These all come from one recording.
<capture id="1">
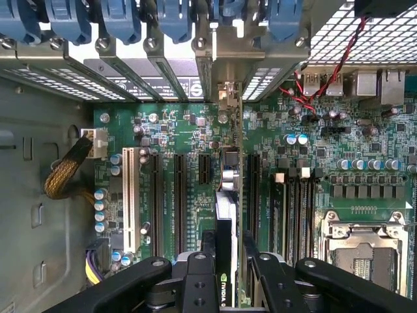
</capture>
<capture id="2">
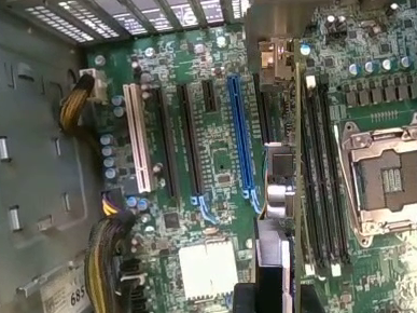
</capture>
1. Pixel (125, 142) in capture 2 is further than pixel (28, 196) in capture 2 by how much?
9.4 centimetres
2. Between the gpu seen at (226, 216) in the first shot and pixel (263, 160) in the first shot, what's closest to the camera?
the gpu seen at (226, 216) in the first shot
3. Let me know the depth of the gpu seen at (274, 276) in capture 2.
14.4 centimetres
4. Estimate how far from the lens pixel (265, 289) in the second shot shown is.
14.5 centimetres
